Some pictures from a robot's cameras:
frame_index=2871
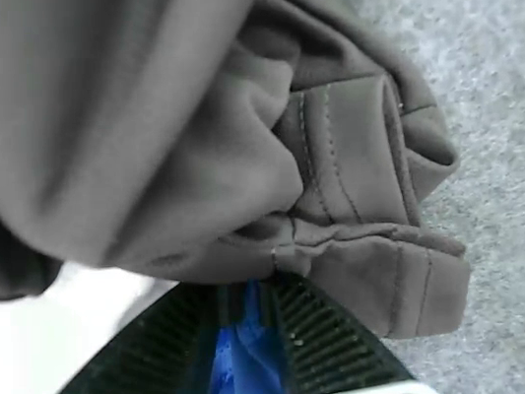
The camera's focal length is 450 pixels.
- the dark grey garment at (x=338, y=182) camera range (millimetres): 108
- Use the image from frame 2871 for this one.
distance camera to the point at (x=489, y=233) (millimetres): 126
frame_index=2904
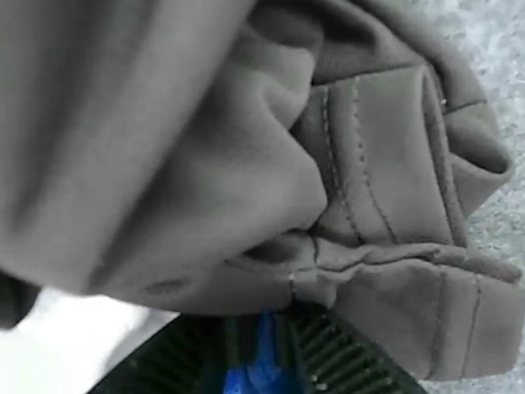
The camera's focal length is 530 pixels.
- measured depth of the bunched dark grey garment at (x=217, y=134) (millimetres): 98
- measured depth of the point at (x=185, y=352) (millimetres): 102
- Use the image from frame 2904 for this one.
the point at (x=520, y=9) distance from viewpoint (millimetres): 106
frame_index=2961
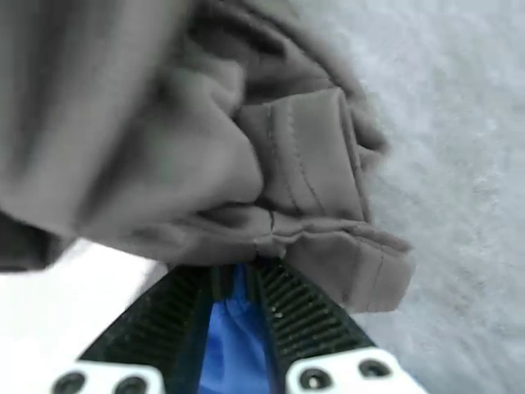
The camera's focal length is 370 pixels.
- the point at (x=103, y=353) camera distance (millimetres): 79
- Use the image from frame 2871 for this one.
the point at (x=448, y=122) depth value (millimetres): 114
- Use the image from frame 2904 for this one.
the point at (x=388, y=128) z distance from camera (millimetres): 102
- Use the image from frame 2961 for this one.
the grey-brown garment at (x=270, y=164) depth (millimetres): 107
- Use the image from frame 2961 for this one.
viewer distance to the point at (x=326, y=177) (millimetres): 107
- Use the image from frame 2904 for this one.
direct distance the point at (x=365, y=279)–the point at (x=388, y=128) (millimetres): 32
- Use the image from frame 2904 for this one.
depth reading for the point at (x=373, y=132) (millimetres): 103
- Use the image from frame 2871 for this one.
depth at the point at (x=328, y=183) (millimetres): 108
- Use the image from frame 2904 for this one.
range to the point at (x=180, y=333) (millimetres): 107
